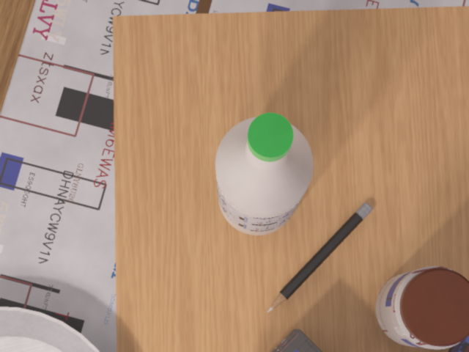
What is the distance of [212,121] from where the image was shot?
92.8 cm

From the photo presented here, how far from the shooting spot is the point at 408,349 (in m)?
0.90

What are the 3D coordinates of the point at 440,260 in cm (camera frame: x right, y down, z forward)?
(19.8, 8.1, 90.8)

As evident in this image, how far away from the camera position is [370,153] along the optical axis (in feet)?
3.03

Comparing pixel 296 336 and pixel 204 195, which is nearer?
pixel 296 336

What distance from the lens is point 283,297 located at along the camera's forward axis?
0.89m

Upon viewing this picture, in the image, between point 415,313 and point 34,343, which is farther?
point 34,343

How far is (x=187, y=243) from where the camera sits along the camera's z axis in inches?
35.79

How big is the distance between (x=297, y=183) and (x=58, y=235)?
298 mm

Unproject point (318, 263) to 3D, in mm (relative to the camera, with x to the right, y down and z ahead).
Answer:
(79, 83, 897)

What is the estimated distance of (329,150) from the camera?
0.92 meters

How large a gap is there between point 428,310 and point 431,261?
144 mm

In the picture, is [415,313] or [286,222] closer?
[415,313]

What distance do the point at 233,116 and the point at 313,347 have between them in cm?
24.3

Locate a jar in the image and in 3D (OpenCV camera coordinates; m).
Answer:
(425, 308), at (0.155, 0.107, 0.770)

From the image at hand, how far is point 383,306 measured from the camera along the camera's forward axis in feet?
2.78

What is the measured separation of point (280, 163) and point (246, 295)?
27.5 cm

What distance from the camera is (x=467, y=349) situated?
0.86 m
